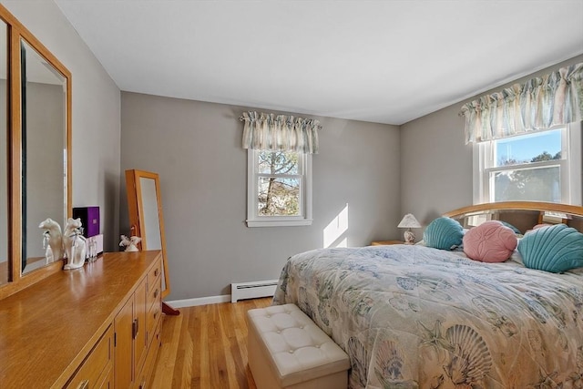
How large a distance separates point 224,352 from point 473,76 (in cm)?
343

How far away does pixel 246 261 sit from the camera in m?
3.29

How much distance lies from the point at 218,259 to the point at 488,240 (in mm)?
2807

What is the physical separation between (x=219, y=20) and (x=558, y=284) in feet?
8.79

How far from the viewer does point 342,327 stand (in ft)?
4.70

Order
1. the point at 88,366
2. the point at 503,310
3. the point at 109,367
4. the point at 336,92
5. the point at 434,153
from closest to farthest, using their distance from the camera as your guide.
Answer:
1. the point at 88,366
2. the point at 109,367
3. the point at 503,310
4. the point at 336,92
5. the point at 434,153

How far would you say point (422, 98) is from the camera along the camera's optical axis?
3082 millimetres

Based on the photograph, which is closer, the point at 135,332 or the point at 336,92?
the point at 135,332

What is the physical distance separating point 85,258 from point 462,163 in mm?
3753

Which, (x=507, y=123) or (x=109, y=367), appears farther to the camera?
(x=507, y=123)

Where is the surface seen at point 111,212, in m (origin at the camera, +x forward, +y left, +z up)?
(2.63, 1.84, -0.19)

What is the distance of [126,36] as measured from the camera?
1.94m

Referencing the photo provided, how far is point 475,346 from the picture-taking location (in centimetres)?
109

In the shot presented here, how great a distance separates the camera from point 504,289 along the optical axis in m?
1.39

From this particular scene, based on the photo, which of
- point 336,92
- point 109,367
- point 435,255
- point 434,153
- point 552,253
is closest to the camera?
point 109,367

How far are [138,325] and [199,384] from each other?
0.71m

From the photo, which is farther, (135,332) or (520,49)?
(520,49)

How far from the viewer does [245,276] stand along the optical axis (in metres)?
3.28

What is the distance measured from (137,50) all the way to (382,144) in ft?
11.0

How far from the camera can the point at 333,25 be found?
1.80 metres

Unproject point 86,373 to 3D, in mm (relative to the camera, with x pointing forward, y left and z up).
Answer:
(763, 609, -530)

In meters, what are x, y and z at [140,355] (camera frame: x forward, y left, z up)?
(1.48, 0.87, -0.93)

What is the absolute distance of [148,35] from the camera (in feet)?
6.30
